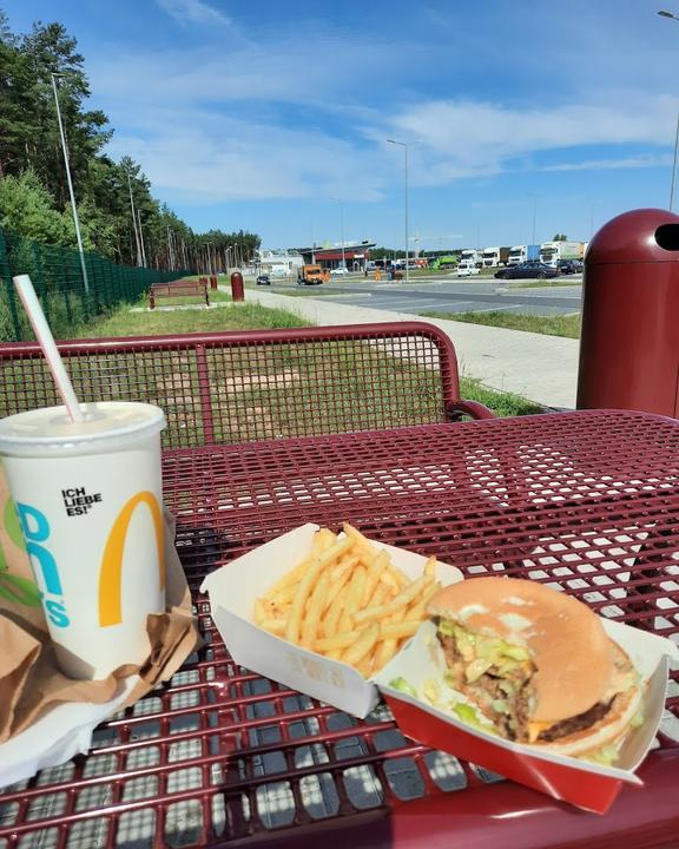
Give the true size of the hamburger at (536, 665) along its longest axis. Give it in millimetres. Answer in a sentence.
The longest measurement of the hamburger at (536, 665) is around 109 mm.
What's the white drinking straw at (48, 346)'s width in millimetres? Answer in a sentence.
The estimated width of the white drinking straw at (48, 346) is 6 mm.
depth of the hamburger at (536, 665)
Give it in millimetres. Answer in a sentence.
The camera is separated from the hamburger at (536, 665) by 402 mm.
